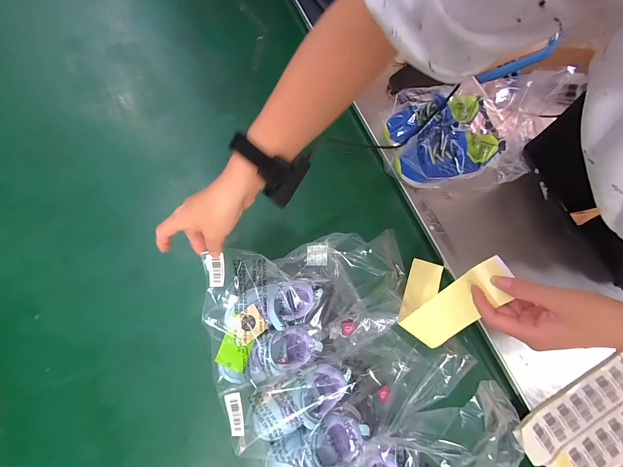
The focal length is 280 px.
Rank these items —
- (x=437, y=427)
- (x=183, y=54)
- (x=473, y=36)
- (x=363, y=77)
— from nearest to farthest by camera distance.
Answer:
(x=473, y=36)
(x=363, y=77)
(x=437, y=427)
(x=183, y=54)

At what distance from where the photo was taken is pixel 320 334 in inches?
16.15

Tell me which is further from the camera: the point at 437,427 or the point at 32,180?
the point at 32,180

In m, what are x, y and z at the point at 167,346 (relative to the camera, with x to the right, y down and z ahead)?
(-0.253, 0.199, 0.492)

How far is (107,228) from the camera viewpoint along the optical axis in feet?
1.665

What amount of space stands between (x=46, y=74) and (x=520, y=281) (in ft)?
2.956

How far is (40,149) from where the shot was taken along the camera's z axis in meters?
0.535

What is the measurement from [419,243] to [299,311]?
0.255 metres

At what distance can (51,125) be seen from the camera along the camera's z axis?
54.7cm

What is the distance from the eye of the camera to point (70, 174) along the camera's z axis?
52.1 cm

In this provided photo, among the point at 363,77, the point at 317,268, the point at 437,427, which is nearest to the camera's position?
the point at 363,77

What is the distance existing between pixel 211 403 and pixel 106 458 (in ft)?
0.516

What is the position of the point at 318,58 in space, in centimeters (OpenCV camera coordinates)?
(0.6, -16.3, 26.1)

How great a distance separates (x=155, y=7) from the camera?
2.015 feet

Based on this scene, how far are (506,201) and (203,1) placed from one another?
758 millimetres

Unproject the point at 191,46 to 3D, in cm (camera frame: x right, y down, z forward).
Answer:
(-26.3, -41.2, 61.7)

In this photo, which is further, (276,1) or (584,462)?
(276,1)

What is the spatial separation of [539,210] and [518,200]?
1.49 inches

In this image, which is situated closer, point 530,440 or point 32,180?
point 530,440

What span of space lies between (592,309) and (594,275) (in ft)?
0.934

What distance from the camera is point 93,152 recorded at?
0.535m

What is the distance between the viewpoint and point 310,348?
405mm

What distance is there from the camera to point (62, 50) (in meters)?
0.589
